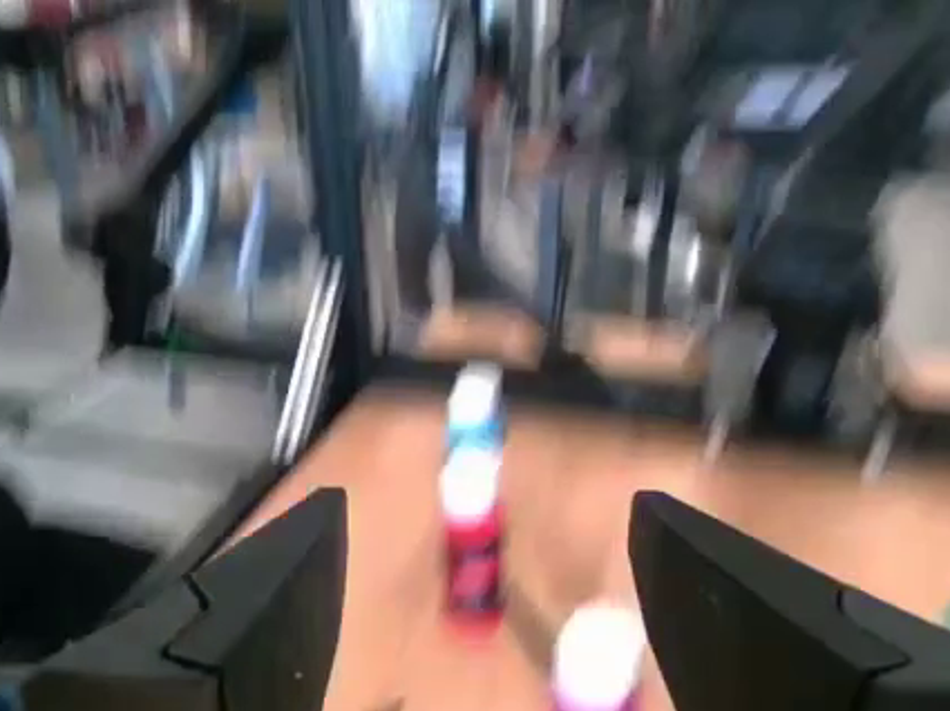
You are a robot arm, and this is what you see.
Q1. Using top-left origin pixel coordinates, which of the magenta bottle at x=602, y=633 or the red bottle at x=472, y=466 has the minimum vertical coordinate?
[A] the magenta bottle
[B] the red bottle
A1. [B] the red bottle

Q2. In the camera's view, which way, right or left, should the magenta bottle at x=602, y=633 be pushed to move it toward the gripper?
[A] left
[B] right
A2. [A] left

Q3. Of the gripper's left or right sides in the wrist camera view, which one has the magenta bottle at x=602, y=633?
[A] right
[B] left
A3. [A] right

